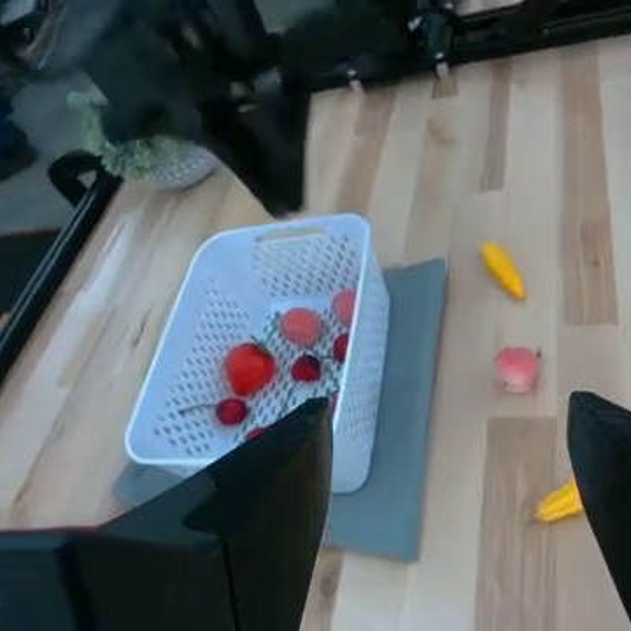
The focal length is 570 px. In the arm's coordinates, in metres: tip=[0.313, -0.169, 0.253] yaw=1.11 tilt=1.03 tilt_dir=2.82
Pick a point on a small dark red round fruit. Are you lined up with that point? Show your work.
Small dark red round fruit: at (232, 411)
Going straight down, the gripper lands: below the picture
Error right in the picture ≈ -0.198 m
Error up in the picture ≈ 0.163 m
Picture right, in the arm's axes = (cos(yaw), sin(yaw)) = (cos(1.11), sin(1.11)) = (0.445, 0.896)
Picture up, in the arm's axes = (-sin(yaw), cos(yaw)) = (-0.896, 0.445)
Move = error right * picture right + error up * picture up = -0.198 * (0.445, 0.896) + 0.163 * (-0.896, 0.445) = (-0.234, -0.105) m
Goal = tip + move = (0.313, -0.169) + (-0.234, -0.105) = (0.079, -0.274) m
Distance to move = sqrt((-0.234)^2 + (-0.105)^2) = 0.256 m
Lined up (within 0.02 m)? 0.256 >= 0.02, so no
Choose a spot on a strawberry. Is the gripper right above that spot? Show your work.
Strawberry: at (251, 365)
Going straight down, the gripper lands: below the picture
Error right in the picture ≈ -0.181 m
Error up in the picture ≈ 0.194 m
Picture right, in the arm's axes = (cos(yaw), sin(yaw)) = (cos(1.11), sin(1.11)) = (0.445, 0.896)
Picture up, in the arm's axes = (-sin(yaw), cos(yaw)) = (-0.896, 0.445)
Move = error right * picture right + error up * picture up = -0.181 * (0.445, 0.896) + 0.194 * (-0.896, 0.445) = (-0.254, -0.076) m
Goal = tip + move = (0.313, -0.169) + (-0.254, -0.076) = (0.059, -0.245) m
Distance to move = sqrt((-0.254)^2 + (-0.076)^2) = 0.265 m
Lined up (within 0.02 m)? 0.265 >= 0.02, so no
